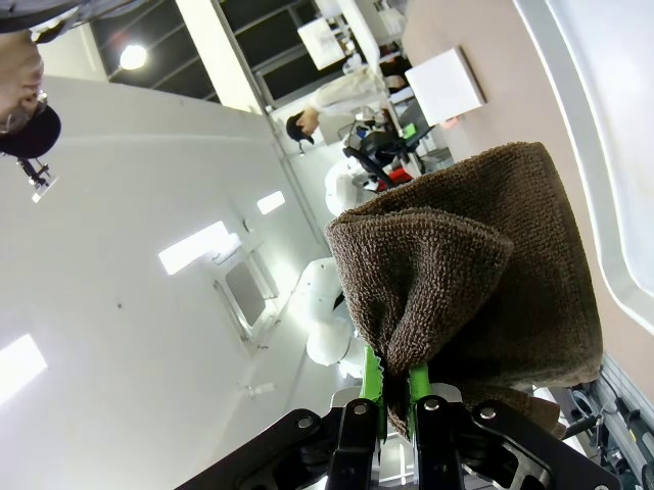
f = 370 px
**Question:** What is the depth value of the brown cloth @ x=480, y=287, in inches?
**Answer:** About 4.6in.

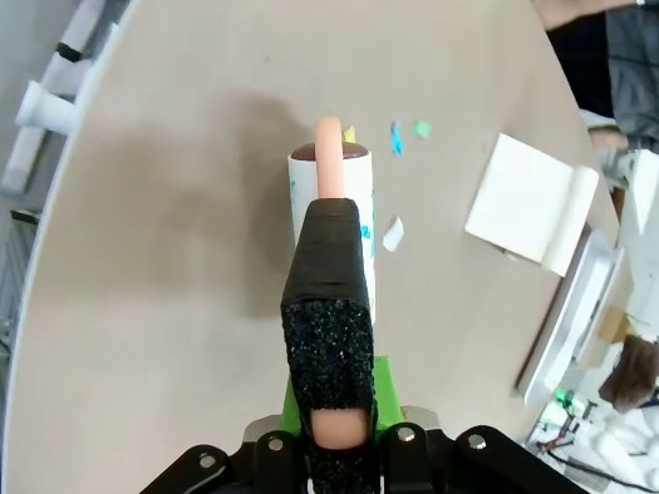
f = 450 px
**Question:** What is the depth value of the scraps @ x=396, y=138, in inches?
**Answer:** About 12.5in.

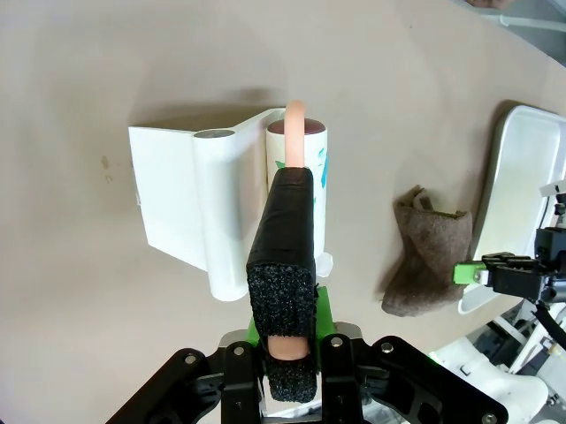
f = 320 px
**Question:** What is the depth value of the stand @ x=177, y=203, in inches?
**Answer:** About 8.4in.

